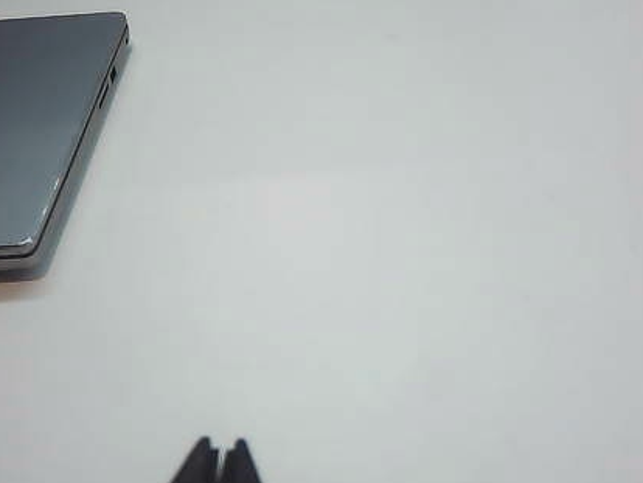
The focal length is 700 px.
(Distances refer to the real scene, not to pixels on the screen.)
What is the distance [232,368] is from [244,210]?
0.292ft

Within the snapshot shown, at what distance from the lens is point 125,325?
272 mm

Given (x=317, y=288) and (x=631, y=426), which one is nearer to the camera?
(x=631, y=426)

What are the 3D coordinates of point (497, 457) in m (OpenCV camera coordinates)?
(0.054, 0.066, 0.225)

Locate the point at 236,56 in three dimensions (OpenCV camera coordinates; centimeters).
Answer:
(-5.3, -11.6, 43.6)

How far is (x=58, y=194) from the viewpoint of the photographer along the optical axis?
12.22 inches

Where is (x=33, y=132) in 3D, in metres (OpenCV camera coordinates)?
(-0.143, -0.054, 0.342)

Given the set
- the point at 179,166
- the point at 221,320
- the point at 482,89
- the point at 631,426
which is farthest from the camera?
the point at 482,89

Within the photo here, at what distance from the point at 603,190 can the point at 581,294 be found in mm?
67

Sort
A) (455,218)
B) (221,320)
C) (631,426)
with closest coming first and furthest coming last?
(631,426) → (221,320) → (455,218)

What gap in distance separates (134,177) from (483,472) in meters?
0.213

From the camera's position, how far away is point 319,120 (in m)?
0.374

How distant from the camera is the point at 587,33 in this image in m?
0.430

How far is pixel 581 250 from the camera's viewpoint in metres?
0.291

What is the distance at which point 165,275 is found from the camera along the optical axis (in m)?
0.292

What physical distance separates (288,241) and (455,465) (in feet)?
0.390

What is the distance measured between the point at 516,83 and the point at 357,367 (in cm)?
21.4

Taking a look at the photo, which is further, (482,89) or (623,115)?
(482,89)

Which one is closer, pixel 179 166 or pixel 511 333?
pixel 511 333

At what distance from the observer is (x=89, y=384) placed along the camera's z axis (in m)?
0.253

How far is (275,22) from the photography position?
18.52 inches

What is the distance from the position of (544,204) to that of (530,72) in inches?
4.66

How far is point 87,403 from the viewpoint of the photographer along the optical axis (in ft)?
0.809
